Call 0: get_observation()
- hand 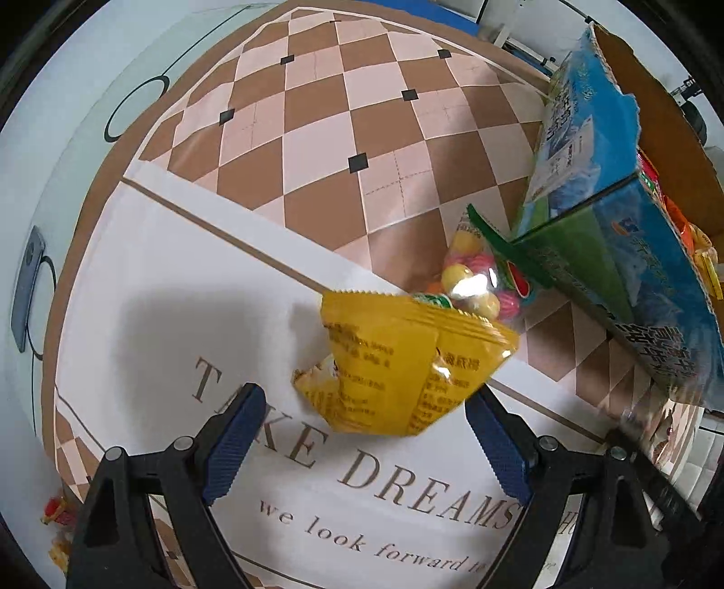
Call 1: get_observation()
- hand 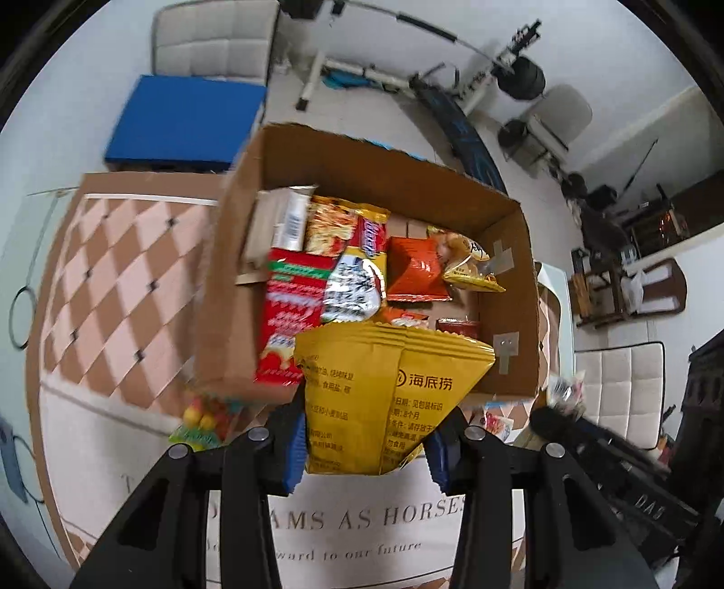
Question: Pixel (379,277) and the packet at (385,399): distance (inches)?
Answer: 8.8 inches.

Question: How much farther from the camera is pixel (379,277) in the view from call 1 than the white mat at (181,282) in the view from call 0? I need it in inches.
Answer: 5.9 inches.

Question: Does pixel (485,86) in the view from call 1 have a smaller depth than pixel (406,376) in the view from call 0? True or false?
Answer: False.

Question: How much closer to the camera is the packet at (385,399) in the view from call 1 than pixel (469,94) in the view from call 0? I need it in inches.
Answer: 3.4 inches.

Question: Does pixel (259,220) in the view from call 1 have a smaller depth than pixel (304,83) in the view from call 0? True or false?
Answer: False.

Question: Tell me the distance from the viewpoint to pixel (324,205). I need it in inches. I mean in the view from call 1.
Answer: 12.0 inches.

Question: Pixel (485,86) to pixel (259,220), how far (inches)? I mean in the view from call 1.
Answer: 70.3 inches.

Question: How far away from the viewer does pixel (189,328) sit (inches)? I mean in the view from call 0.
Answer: 5.9 inches.

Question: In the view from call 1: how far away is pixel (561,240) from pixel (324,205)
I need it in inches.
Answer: 87.4 inches.

